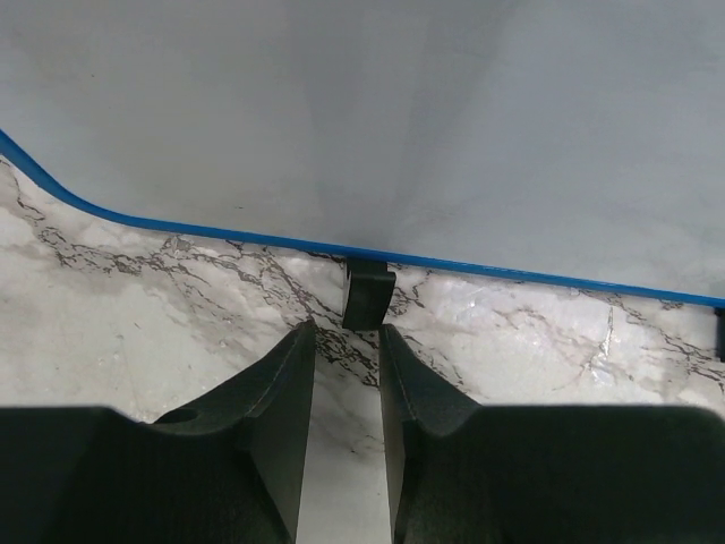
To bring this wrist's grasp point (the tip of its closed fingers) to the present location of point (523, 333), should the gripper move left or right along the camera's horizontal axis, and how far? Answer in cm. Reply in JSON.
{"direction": "right", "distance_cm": 6.4}

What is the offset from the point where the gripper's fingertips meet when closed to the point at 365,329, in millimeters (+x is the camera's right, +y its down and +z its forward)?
(6, -1, 3)

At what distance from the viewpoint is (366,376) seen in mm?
155

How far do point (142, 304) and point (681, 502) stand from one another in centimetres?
15.5

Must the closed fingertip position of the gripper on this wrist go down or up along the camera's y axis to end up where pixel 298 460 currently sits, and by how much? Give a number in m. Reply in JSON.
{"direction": "down", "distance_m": 0.028}

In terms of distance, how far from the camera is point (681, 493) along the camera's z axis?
1.18 inches

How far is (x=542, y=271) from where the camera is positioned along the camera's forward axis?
15.9 cm

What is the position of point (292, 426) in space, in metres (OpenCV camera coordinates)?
(-0.017, 0.035, 0.105)

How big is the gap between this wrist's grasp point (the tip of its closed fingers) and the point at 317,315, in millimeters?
13

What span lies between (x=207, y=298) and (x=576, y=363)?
0.437 ft

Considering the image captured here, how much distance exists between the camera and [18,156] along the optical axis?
14.4 cm

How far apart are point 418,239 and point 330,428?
72 mm

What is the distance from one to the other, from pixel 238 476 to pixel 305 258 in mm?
99

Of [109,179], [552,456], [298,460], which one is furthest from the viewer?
[109,179]

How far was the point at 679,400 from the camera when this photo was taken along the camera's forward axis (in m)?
0.16

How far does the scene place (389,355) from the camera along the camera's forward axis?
11.4 centimetres

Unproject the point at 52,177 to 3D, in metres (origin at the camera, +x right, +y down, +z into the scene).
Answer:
(-0.105, -0.033, 0.147)

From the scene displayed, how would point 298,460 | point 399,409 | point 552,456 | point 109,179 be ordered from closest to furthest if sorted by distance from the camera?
1. point 552,456
2. point 399,409
3. point 298,460
4. point 109,179

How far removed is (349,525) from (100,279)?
0.393ft

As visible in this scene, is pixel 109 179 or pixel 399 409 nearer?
pixel 399 409

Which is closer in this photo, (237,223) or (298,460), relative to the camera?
(298,460)

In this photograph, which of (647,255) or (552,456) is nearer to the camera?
(552,456)

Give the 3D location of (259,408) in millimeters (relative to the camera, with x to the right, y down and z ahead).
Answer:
(-19, 24, 80)

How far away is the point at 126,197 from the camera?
0.15 meters

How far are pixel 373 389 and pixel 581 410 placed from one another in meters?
0.12

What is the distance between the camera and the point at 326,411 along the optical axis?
0.15 metres

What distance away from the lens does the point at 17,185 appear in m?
0.15
